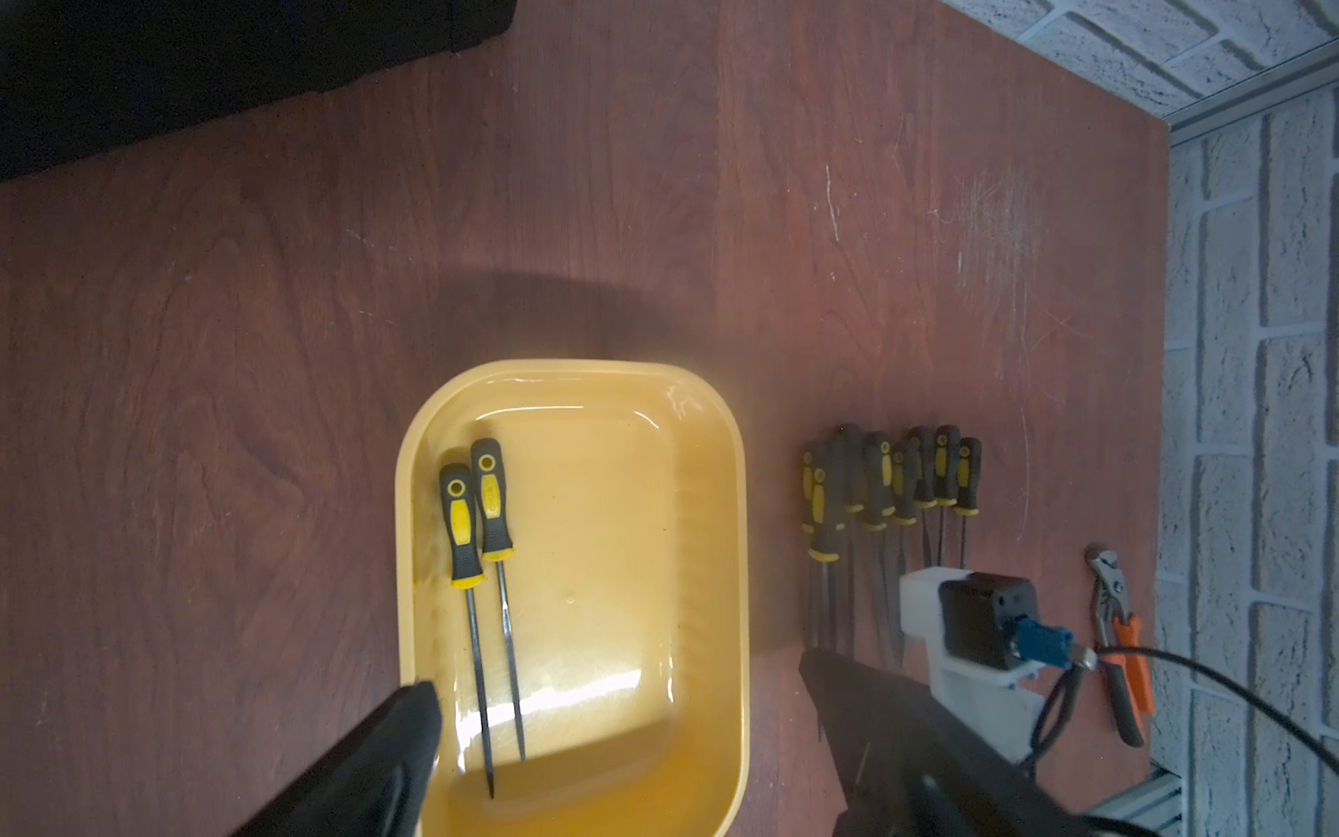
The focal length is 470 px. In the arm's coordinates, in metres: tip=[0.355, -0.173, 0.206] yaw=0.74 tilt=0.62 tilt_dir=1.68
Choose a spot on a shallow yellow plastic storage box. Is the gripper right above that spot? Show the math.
Shallow yellow plastic storage box: at (621, 437)
Where the gripper would land: (532, 528)
Gap right in the image ≈ 0.053 m
Gap up in the image ≈ 0.049 m
Image right, in the arm's axes = (cos(yaw), sin(yaw)) = (cos(0.74), sin(0.74)) = (0.738, 0.674)
Image up, in the arm's axes = (-sin(yaw), cos(yaw)) = (-0.674, 0.738)
Move = gap right × image right + gap up × image up = 0.053 × (0.738, 0.674) + 0.049 × (-0.674, 0.738) = (0.006, 0.072) m
Target = tip + move = (0.355, -0.173) + (0.006, 0.072) = (0.361, -0.101) m
Distance to move = √(0.006² + 0.072²) = 0.072 m
Lined up (within 0.02 m)? 0.072 ≥ 0.02, so no
